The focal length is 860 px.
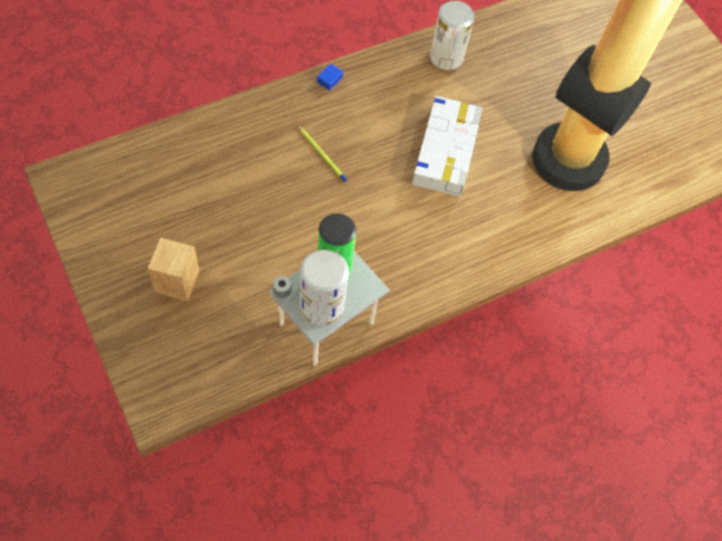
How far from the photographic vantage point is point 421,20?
2.804 metres

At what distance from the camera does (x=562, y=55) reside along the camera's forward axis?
5.671ft

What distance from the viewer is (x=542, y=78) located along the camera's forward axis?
1696 mm

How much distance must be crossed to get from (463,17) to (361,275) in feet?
1.877

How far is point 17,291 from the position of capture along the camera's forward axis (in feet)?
7.407

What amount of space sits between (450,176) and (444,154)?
0.046 m

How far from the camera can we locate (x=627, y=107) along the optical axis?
4.500ft

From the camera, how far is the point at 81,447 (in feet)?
6.810

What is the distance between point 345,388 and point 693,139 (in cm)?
102.5

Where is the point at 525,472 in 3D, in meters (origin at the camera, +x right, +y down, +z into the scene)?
(0.409, 0.500, 2.127)

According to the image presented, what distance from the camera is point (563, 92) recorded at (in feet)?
4.655

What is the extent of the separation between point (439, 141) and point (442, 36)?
210mm

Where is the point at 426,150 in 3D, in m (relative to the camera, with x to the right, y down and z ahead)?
(0.117, -0.215, 1.550)

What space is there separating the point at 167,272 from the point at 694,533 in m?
1.481

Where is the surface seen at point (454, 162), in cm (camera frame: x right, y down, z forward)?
(16.6, -19.2, 154.1)

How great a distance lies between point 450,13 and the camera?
159.3cm

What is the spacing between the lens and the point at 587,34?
176.0 cm

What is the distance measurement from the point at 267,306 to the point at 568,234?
548 millimetres
